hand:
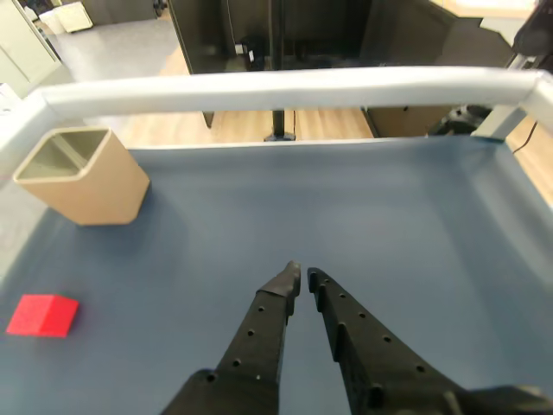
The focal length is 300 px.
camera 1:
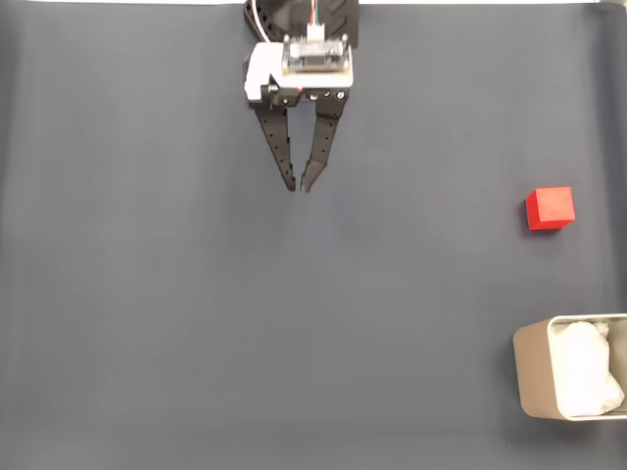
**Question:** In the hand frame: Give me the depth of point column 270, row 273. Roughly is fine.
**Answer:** 18 in.

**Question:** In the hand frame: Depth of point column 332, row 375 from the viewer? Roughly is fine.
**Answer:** 14 in.

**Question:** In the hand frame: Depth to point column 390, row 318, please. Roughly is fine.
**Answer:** 16 in.

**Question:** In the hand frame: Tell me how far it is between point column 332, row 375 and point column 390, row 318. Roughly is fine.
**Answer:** 4 in.

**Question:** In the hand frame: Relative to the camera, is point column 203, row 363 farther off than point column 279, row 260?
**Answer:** Nope.

